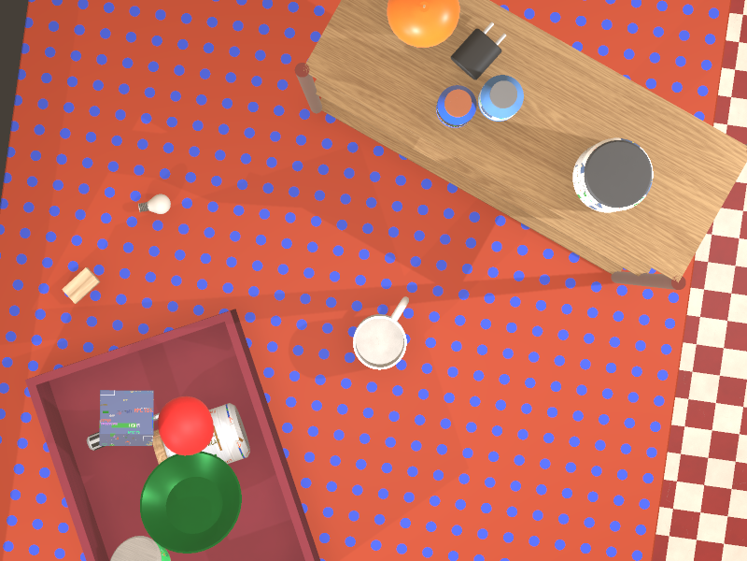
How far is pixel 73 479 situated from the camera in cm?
303.5

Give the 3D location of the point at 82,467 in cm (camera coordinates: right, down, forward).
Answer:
(-41.9, 26.8, 310.6)

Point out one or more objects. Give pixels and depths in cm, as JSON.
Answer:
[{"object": "block", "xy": [80, 285], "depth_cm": 308.9}, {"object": "jar", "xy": [613, 175], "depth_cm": 236.0}]

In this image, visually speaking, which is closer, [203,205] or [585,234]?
[585,234]

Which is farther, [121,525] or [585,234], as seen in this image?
[121,525]

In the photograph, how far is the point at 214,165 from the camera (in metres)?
3.104

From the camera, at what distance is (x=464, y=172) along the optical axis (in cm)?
278.5

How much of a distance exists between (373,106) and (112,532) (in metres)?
0.926

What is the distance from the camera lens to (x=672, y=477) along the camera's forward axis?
12.365 ft

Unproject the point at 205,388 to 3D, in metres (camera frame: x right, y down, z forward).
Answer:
(-0.241, 0.155, 3.105)

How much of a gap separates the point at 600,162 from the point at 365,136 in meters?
0.792

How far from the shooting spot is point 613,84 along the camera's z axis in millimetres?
2475

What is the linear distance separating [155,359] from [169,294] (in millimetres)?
96

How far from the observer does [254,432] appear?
3.105 metres

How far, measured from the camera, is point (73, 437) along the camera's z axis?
310.5 cm

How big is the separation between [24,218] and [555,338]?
78.3cm

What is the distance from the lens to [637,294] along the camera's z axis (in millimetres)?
3106

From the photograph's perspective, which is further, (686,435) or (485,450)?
(686,435)
